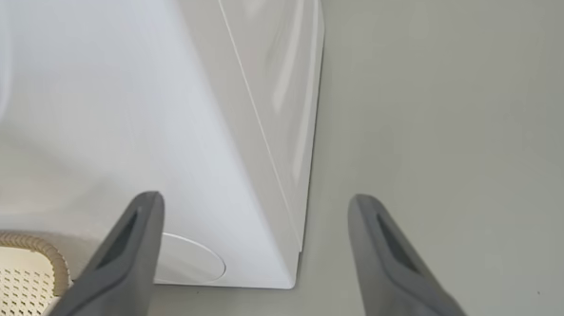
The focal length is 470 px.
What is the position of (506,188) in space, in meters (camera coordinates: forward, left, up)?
(0.482, -0.219, -0.029)

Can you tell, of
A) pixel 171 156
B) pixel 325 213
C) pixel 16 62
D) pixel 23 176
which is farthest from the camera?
pixel 325 213

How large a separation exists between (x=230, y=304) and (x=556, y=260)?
0.30m

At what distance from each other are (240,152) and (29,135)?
14.1 centimetres

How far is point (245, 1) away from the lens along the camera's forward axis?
0.991 feet

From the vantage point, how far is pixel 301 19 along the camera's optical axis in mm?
497

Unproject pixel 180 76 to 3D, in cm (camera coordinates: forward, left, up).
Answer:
(24.1, 5.3, 4.3)

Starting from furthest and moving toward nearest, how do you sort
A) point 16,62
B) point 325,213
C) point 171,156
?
point 325,213 → point 171,156 → point 16,62

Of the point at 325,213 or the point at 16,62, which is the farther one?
the point at 325,213

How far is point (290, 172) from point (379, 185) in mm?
132

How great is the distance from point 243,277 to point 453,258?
193 mm

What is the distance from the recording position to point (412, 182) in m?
0.51

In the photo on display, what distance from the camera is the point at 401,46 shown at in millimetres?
641

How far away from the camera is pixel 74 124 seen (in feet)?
0.93

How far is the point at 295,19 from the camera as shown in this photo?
464mm

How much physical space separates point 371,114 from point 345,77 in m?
0.08

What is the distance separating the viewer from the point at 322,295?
0.46 meters

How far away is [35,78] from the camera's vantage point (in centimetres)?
25.2

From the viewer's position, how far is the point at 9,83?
258 mm

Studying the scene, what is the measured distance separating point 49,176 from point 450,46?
0.51 meters

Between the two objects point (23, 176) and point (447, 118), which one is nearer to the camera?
point (23, 176)

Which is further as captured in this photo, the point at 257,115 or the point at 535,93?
the point at 535,93

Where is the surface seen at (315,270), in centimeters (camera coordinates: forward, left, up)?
(47.2, -3.2, -11.0)
